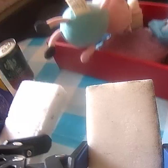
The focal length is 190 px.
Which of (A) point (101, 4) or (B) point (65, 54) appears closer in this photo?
(A) point (101, 4)

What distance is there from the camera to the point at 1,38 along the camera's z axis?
2.068ft

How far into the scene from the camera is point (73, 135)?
0.954ft

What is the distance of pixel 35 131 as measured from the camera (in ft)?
0.597

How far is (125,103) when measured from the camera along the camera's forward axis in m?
0.137

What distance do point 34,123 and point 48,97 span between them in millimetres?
29

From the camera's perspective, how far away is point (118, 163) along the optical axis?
0.386 ft

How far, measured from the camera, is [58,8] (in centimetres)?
76.1

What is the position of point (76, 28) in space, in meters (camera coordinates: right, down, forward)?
(-0.013, -0.083, 0.285)

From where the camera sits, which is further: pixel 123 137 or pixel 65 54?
pixel 65 54

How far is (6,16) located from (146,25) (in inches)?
18.71

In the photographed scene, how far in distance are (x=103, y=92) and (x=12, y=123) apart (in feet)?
0.371

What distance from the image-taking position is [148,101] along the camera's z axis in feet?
0.437

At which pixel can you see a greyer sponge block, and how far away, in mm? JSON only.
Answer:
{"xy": [124, 142], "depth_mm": 123}

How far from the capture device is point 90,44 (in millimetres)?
302

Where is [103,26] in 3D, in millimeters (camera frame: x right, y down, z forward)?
(28, -89, 295)

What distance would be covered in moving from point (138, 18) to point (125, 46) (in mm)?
84

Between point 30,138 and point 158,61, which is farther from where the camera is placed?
point 158,61
